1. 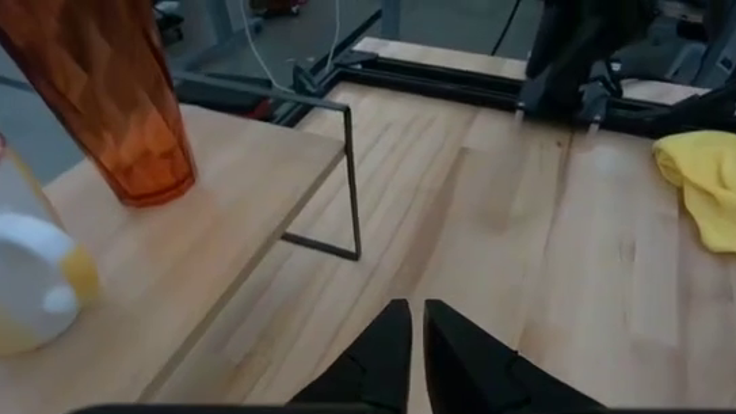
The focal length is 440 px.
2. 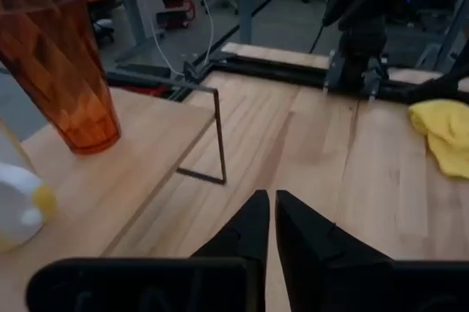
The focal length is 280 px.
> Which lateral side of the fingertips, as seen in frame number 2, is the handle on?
left
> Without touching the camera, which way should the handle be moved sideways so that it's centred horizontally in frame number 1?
right
